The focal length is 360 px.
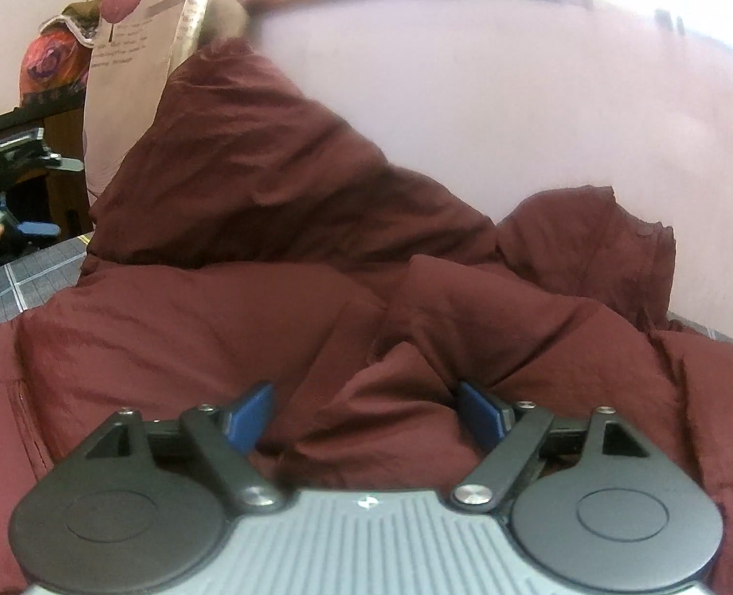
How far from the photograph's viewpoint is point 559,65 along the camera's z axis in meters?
0.299

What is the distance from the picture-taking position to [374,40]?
412 mm

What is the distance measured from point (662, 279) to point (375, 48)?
445mm

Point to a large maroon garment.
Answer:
[283,288]

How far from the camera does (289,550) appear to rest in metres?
0.041

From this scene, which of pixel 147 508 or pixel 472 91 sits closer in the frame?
pixel 147 508

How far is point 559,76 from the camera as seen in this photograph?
305mm

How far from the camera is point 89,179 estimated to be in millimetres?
490

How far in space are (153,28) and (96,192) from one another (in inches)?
12.00

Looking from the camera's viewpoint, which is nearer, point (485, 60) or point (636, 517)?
point (636, 517)

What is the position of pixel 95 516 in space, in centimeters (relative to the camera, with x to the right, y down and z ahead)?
(-4.4, 3.5, 3.8)

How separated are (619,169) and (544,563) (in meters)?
0.406

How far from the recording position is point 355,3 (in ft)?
1.309

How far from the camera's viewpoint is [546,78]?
0.315 metres

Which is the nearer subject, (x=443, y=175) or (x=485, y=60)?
(x=485, y=60)

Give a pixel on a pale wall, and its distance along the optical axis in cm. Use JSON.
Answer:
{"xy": [518, 121], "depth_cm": 35.5}

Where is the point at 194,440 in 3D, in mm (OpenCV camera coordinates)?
(-38, 32, 70)

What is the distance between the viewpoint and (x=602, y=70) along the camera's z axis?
0.273 metres

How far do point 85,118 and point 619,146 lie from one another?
2.560ft
